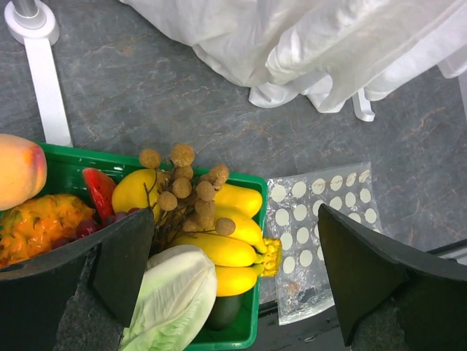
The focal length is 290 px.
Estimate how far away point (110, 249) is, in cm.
9.9
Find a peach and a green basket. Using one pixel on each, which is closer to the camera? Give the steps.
Peach: pixel (23, 164), depth ≈ 28.0 cm
Green basket: pixel (67, 162), depth ≈ 38.2 cm
Comparison: 28.0 < 38.2
Answer: peach
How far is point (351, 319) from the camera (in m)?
0.11
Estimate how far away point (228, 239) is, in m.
0.36
